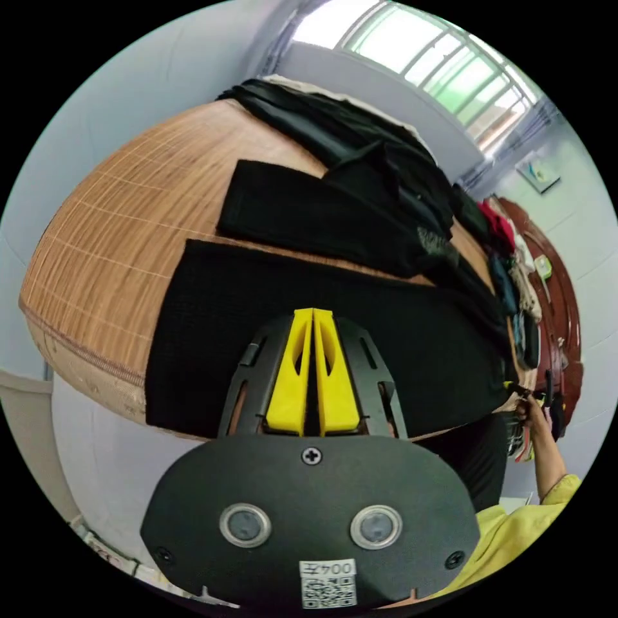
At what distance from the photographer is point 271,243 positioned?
0.295m

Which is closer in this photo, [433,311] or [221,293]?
[221,293]

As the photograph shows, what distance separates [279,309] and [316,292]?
0.223ft

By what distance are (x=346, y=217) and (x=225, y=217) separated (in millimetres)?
243

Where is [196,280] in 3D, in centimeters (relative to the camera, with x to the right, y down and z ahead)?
(-16.6, -5.0, 23.0)

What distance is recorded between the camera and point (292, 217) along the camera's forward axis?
319 mm

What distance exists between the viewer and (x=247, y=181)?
1.032 ft

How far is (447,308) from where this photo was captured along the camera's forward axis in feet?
1.350

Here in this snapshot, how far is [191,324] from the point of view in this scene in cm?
21.1

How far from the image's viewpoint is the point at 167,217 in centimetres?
24.5

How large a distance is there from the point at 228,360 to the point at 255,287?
0.362 ft

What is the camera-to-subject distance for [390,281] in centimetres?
35.9

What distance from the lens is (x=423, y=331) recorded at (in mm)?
349

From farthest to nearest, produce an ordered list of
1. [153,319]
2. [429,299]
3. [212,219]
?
[429,299] → [212,219] → [153,319]

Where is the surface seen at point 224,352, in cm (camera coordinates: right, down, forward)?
(-11.1, 4.9, 21.8)

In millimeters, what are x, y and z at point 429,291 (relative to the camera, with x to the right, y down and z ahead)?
(299, -58, 401)

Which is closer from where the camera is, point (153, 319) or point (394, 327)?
point (153, 319)

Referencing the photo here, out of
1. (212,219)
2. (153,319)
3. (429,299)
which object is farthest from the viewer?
(429,299)

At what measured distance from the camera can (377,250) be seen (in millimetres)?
370

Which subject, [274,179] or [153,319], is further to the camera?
[274,179]

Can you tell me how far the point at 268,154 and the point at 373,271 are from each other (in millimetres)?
469

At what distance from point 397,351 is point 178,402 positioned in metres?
0.353

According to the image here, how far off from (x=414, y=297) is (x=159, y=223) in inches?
21.33
